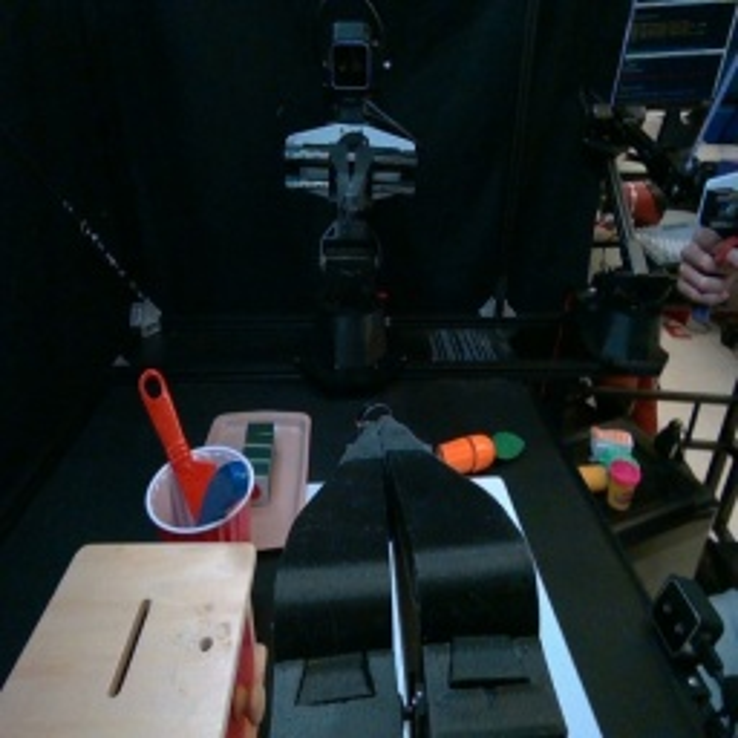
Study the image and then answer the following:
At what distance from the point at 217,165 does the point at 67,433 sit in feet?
1.429

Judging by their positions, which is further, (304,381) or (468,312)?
(468,312)

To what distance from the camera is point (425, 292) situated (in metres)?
0.939

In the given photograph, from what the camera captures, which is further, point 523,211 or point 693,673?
point 523,211

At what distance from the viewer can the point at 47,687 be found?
0.286 metres

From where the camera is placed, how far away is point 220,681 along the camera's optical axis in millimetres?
291

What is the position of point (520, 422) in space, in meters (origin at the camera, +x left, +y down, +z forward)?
(-0.231, 0.060, 0.687)

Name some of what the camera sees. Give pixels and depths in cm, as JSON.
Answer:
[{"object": "sushi roll", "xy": [260, 442], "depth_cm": 59.5}, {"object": "cup", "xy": [171, 503], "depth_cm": 44.4}]

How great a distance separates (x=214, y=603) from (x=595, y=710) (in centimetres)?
32.6

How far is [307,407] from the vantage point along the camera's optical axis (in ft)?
2.343

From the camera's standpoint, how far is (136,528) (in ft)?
1.750

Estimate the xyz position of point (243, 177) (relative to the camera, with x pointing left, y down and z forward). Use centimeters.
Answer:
(24.3, -27.6, 84.6)

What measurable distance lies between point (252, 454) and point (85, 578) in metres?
0.245

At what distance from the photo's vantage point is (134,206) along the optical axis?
2.814 ft

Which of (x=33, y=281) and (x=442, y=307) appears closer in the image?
(x=33, y=281)

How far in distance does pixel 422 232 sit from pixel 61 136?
62.6 cm

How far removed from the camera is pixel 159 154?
32.61 inches

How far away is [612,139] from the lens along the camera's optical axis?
770 millimetres
